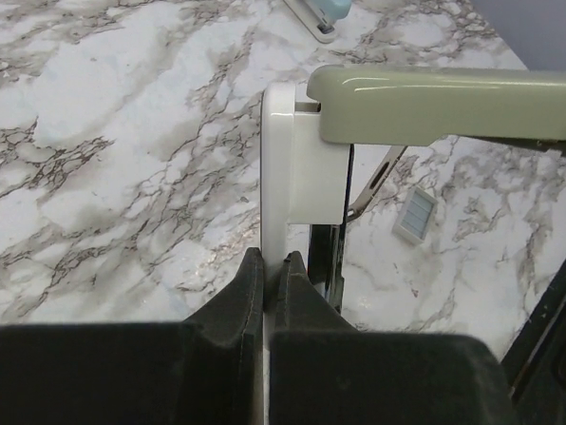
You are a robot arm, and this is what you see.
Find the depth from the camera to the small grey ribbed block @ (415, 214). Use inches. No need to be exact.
15 in
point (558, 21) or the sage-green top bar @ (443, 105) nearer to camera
The sage-green top bar @ (443, 105)
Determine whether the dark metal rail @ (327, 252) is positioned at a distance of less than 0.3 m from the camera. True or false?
True
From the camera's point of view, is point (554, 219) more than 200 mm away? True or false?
True
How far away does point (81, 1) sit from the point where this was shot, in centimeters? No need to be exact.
34 cm
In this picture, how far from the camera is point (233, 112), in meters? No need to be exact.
0.35 m
